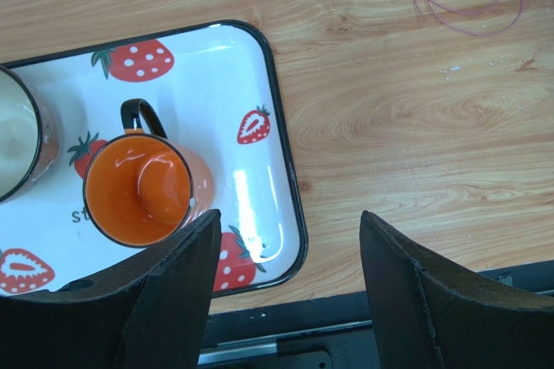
[INFO] jaw tips to the glossy strawberry tray at pixel [272, 181] forward along the tool axis (mm): 144
[INFO] L/R of the glossy strawberry tray at pixel [272, 181] w.r.t. gripper: left
